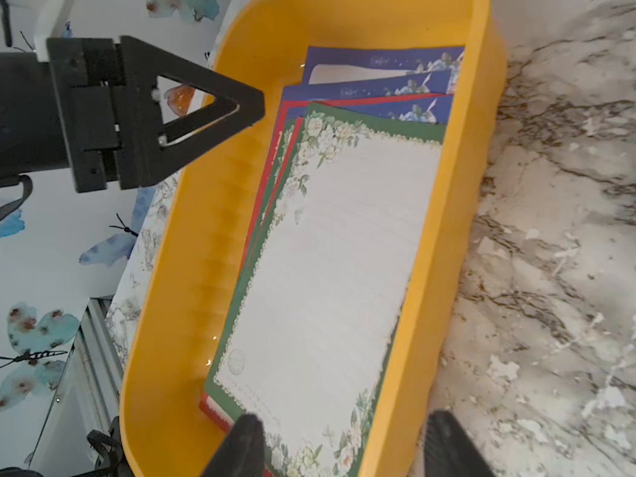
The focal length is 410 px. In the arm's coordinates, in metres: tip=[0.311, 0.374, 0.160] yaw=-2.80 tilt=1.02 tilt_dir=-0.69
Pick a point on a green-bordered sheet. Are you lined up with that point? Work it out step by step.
Green-bordered sheet: pixel (332, 272)
Spot straight below the gripper: (532, 404)
Error right in the picture ≈ -0.124 m
Error up in the picture ≈ 0.076 m
Picture right, in the arm's axes = (cos(yaw), sin(yaw)) = (cos(-2.80), sin(-2.80)) = (-0.942, -0.335)
Picture up, in the arm's axes = (-sin(yaw), cos(yaw)) = (0.335, -0.942)
Move = error right × picture right + error up × picture up = -0.124 × (-0.942, -0.335) + 0.076 × (0.335, -0.942) = (0.142, -0.030) m
New position = tip + move = (0.311, 0.374) + (0.142, -0.030) = (0.453, 0.344) m
Length of the move = √(0.142² + (-0.030)²) = 0.145 m
Lined up (within 0.02 m)? 0.145 ≥ 0.02, so no
